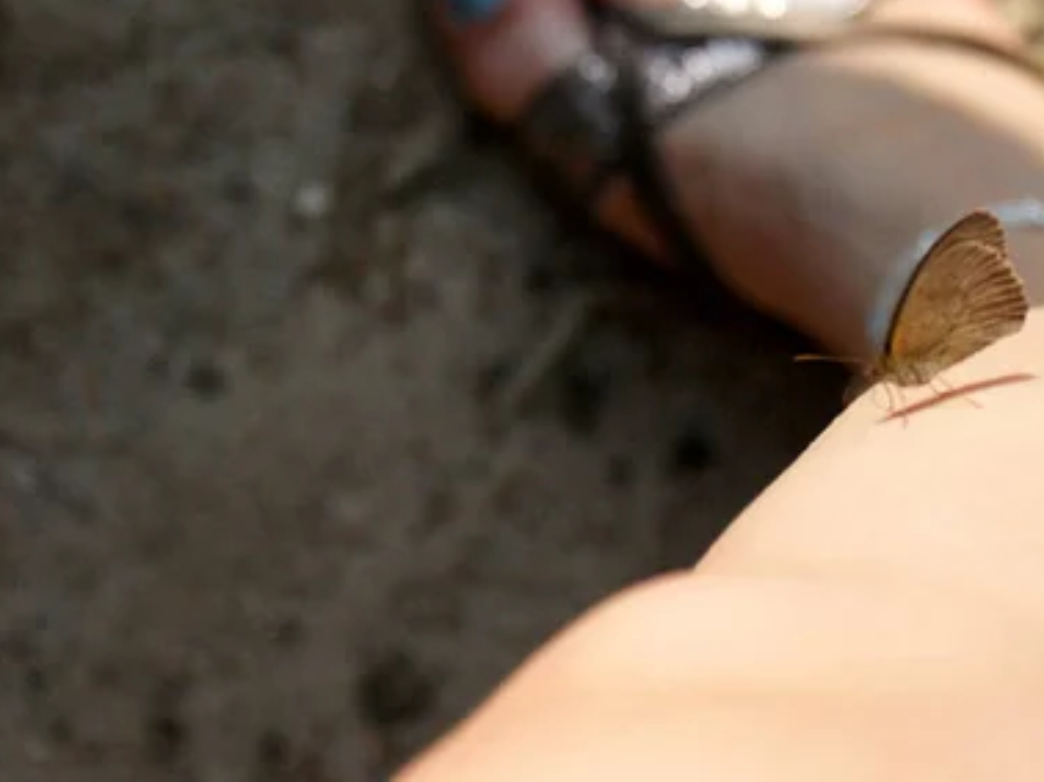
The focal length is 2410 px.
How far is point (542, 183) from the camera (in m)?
0.44
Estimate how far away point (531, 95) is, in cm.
44.2
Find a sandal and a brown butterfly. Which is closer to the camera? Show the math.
Sandal: at (744, 34), depth ≈ 45.0 cm
Brown butterfly: at (951, 305), depth ≈ 29.5 cm
Depths: 29.5 < 45.0
Closer to the camera: brown butterfly
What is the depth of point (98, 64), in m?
0.44
